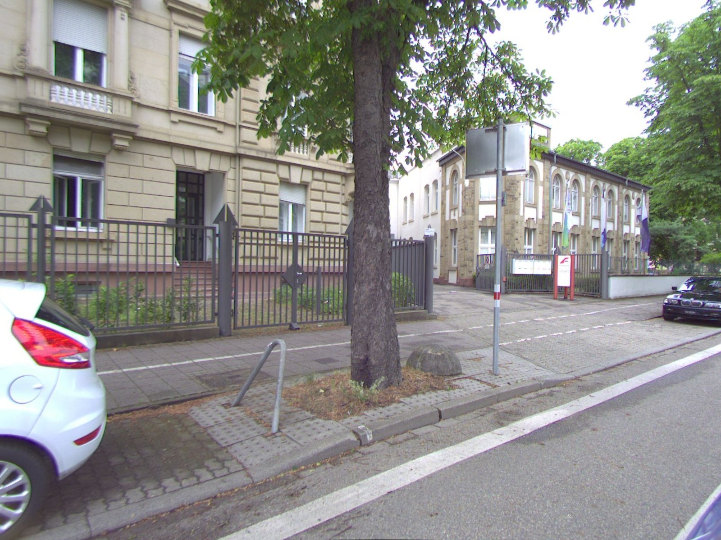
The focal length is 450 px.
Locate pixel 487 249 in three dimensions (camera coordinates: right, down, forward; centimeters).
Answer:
(722, -111, 2504)

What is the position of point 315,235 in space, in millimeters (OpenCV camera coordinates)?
(-951, -715, 9583)

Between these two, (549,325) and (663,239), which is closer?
(549,325)

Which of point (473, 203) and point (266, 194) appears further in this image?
point (473, 203)

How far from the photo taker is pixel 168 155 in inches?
525

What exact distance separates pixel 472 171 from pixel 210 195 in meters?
11.7

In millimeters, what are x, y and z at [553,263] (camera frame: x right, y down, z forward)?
(9149, -276, 20761)

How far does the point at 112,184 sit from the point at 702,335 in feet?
50.8

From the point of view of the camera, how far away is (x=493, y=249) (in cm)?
2493

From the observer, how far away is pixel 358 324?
16.7 ft

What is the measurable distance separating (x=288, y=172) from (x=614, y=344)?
11209mm

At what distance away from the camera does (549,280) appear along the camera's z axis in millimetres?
21283

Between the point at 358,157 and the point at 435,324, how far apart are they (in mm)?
6613

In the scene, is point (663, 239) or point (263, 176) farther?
point (663, 239)

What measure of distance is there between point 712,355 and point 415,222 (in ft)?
92.8

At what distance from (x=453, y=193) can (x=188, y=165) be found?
17974 mm

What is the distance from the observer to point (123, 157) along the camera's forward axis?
12.6m

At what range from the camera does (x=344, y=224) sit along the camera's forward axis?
1721 cm

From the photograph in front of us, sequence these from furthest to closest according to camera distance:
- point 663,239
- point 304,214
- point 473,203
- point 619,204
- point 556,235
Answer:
point 663,239
point 619,204
point 556,235
point 473,203
point 304,214

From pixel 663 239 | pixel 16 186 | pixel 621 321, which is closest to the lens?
pixel 16 186

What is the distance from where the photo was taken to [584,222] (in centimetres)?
2940

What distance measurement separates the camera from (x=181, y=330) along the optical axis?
780 centimetres

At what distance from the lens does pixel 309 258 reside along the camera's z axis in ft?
31.3
